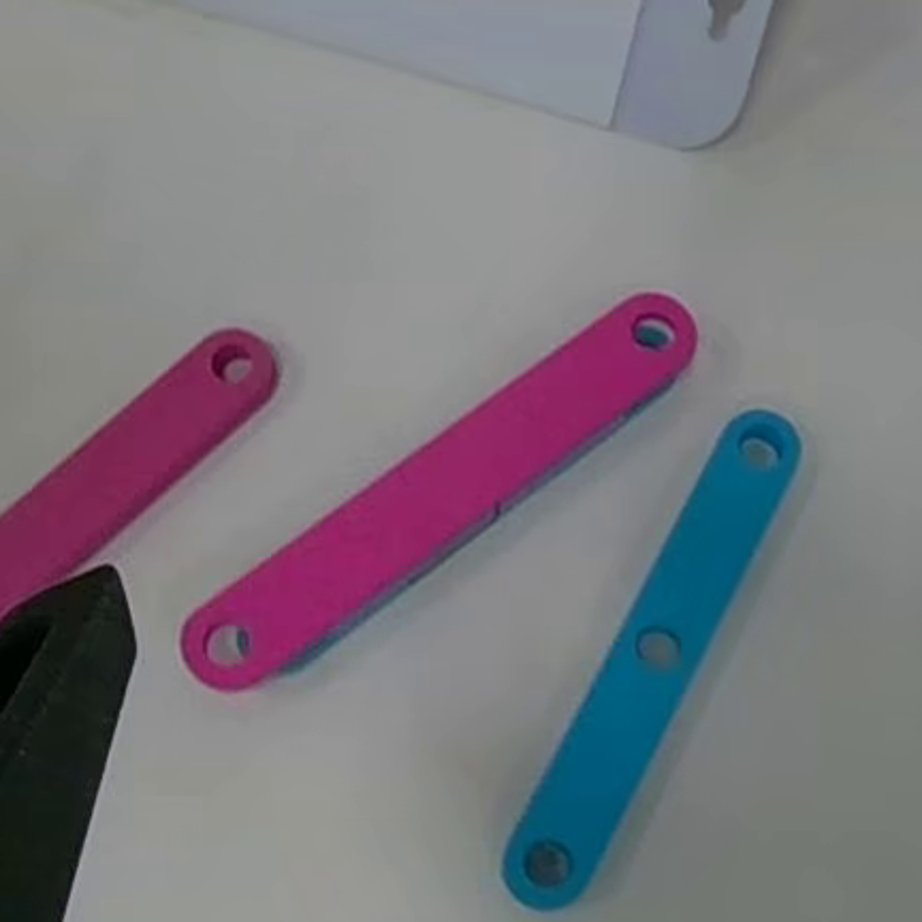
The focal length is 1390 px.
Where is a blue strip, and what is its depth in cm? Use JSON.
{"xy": [615, 735], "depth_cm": 28.2}
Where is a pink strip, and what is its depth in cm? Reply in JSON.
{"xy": [208, 393], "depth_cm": 30.0}
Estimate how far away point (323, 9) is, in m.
0.330
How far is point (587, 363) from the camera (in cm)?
29.9
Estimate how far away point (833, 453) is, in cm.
31.0
